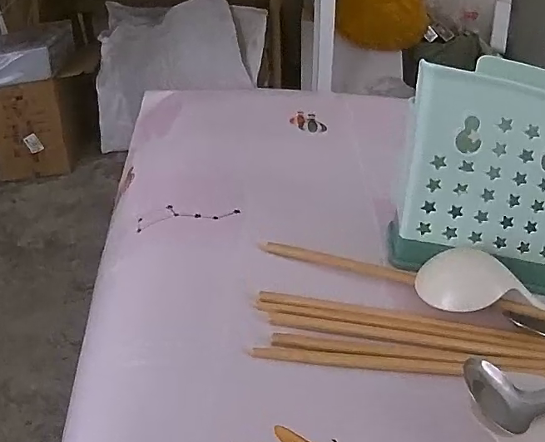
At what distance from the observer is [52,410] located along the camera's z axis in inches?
29.31

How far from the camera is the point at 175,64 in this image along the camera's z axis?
1491 mm

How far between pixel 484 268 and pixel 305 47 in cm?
160.1

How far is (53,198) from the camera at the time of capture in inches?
51.24

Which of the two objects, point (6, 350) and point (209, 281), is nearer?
point (209, 281)

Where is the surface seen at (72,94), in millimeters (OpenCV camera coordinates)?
(-551, -383, 1371)

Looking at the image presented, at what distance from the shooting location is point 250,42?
1.573 meters

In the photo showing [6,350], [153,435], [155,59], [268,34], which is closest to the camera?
[153,435]

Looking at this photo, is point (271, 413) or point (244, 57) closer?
point (271, 413)

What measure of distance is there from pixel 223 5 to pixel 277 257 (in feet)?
4.474

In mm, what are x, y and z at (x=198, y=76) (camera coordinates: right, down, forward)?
(-210, -447, 1526)

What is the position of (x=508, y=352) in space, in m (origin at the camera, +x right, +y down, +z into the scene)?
(0.144, 0.070, 0.278)

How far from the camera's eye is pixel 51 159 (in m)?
1.374

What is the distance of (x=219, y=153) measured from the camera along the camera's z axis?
0.473m

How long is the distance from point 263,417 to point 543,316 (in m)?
0.195

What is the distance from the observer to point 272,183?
43.0cm

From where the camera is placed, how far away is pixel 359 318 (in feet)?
0.967

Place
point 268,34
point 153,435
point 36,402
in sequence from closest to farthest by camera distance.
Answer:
1. point 153,435
2. point 36,402
3. point 268,34

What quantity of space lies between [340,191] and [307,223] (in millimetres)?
60

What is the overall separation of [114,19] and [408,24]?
987 millimetres

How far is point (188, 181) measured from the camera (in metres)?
0.429

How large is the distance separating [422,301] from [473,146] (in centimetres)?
10.1

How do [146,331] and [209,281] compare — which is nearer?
[146,331]
